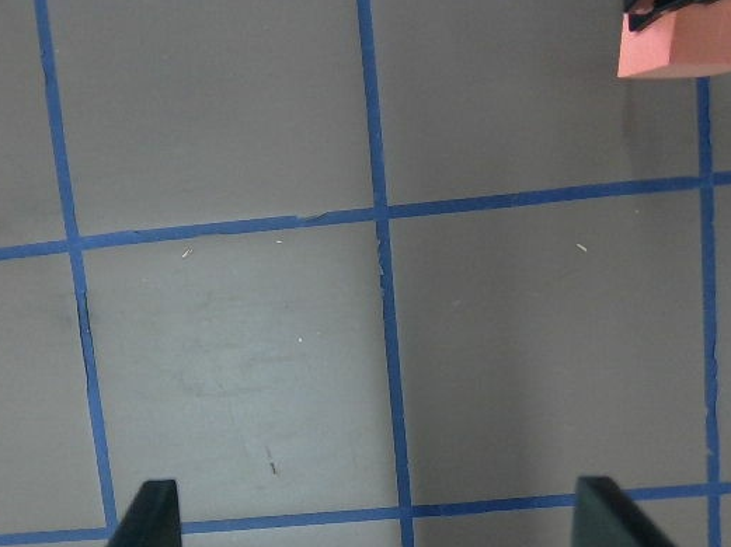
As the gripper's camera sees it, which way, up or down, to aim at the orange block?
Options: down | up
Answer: up
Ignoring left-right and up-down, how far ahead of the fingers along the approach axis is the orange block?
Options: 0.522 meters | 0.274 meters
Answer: 0.274 meters
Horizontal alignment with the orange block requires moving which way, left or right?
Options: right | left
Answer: right
